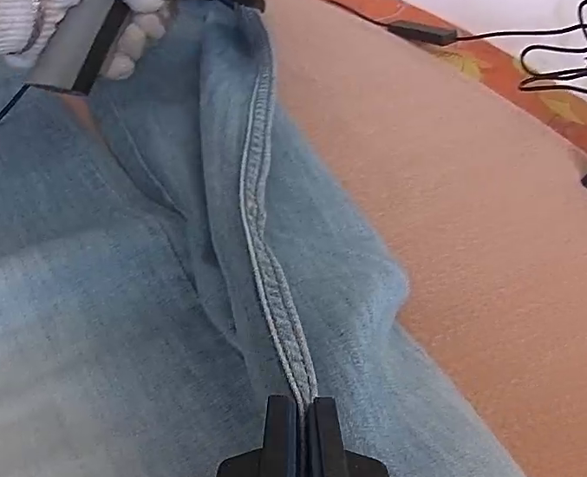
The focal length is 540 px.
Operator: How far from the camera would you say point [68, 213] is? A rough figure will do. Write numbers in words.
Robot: twenty-five centimetres
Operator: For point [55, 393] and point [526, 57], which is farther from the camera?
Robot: point [526, 57]
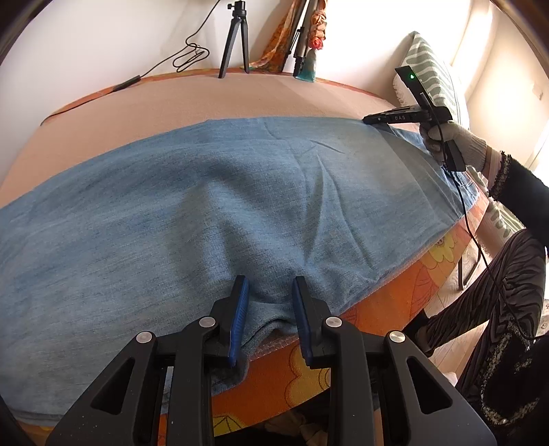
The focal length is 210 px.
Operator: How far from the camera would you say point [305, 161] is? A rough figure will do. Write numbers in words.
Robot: nineteen centimetres
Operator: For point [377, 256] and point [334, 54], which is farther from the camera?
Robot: point [334, 54]
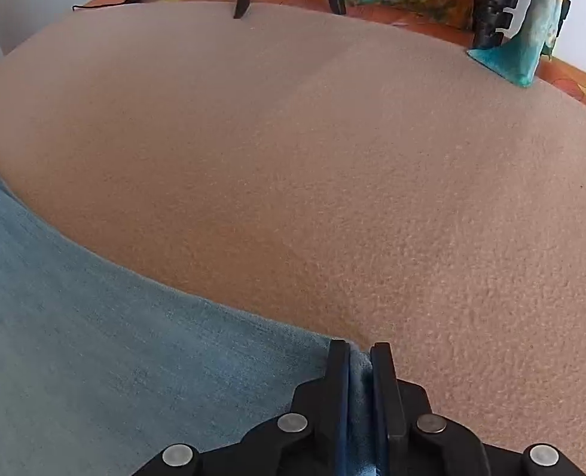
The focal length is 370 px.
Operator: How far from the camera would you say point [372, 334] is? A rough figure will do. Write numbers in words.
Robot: thirteen centimetres
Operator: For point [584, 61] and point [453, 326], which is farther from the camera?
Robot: point [584, 61]
